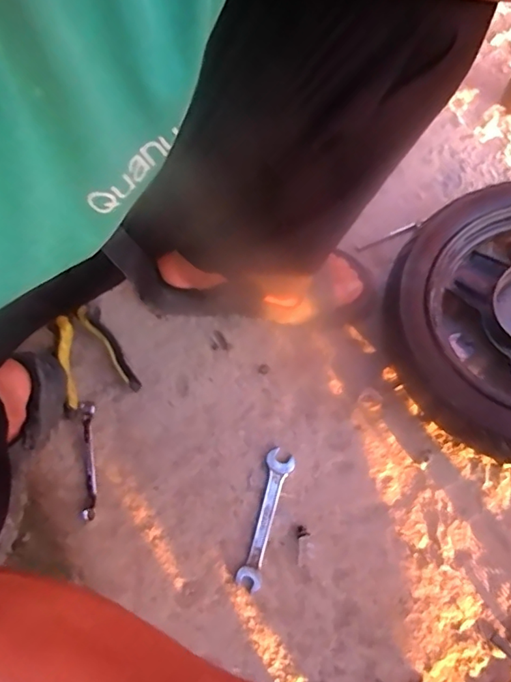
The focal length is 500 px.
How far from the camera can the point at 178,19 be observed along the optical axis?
21.6 cm

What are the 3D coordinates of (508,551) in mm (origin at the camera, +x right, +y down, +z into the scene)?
(273, 228, 505)

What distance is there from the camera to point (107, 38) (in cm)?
21.3

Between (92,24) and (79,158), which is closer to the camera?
(92,24)

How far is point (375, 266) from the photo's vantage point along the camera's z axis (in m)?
0.675

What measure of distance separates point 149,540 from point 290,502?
160 mm

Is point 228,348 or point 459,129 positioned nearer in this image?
point 228,348

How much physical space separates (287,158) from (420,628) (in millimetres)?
481

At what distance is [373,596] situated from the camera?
501 mm

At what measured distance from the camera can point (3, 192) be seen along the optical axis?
0.238 m

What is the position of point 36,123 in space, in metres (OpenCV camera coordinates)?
(-0.090, -0.089, 0.225)

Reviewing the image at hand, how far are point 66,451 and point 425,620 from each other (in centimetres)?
44.3

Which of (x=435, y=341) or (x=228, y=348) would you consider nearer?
(x=435, y=341)

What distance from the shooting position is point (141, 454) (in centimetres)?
59.3

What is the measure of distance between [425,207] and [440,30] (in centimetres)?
48.1

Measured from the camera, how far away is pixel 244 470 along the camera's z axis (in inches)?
22.50

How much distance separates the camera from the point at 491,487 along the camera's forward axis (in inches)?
21.18

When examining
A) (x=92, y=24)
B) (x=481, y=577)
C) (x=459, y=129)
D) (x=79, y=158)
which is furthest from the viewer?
(x=459, y=129)

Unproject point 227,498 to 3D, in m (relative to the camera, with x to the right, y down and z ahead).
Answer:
(-0.031, 0.179, 0.560)

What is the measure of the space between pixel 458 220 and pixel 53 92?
51.0cm

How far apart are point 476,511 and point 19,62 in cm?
55.2

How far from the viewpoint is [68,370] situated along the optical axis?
0.635m

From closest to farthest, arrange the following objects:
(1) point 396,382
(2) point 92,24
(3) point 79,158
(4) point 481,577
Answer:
(2) point 92,24 → (3) point 79,158 → (4) point 481,577 → (1) point 396,382
